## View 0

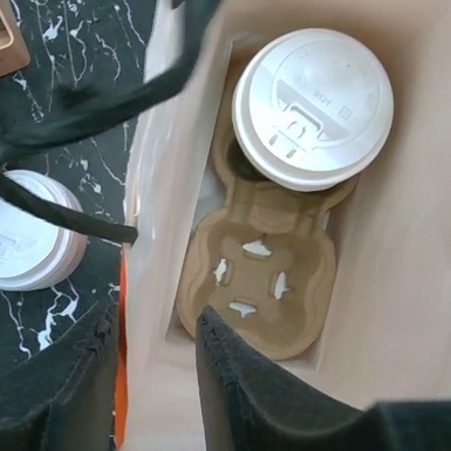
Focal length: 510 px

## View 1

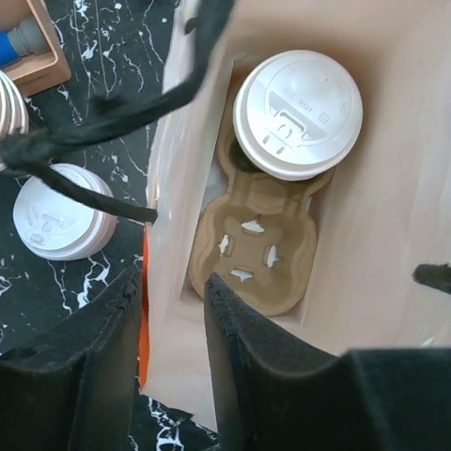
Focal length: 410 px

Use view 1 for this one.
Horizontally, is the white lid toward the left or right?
Right.
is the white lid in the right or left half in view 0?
Right.
